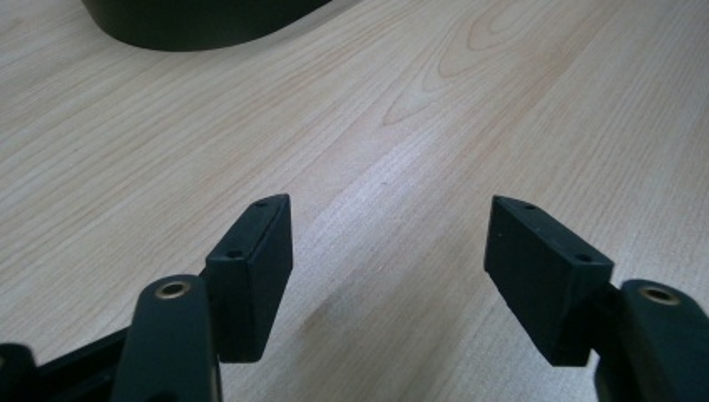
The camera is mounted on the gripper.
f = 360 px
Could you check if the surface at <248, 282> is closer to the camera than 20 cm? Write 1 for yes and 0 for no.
1
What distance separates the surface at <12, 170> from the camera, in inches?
6.0 in
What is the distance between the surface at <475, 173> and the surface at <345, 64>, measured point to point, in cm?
9.1 cm
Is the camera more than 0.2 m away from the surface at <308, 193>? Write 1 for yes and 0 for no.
0
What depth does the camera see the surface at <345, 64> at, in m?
0.191 m
